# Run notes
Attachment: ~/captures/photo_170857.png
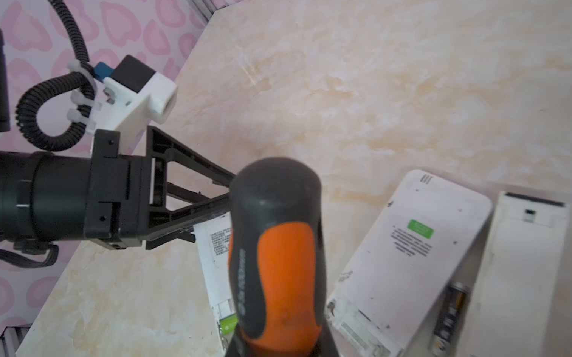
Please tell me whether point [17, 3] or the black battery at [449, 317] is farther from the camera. Point [17, 3].
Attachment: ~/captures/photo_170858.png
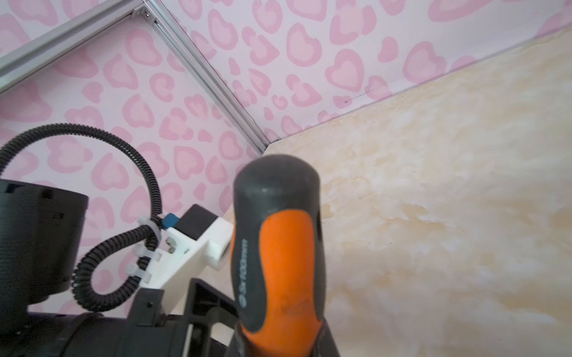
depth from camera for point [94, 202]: 444 mm.
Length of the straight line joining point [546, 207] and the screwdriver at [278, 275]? 224 mm.
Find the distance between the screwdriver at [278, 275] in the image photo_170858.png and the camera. 61 mm.
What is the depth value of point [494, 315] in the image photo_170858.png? 161 mm.
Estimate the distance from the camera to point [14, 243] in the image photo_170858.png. 118 mm.
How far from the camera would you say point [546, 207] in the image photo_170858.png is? 186 mm.
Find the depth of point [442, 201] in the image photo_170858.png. 239 mm.
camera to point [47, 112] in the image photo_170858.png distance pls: 416 mm.
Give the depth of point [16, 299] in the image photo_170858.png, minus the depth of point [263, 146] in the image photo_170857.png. -194 mm.
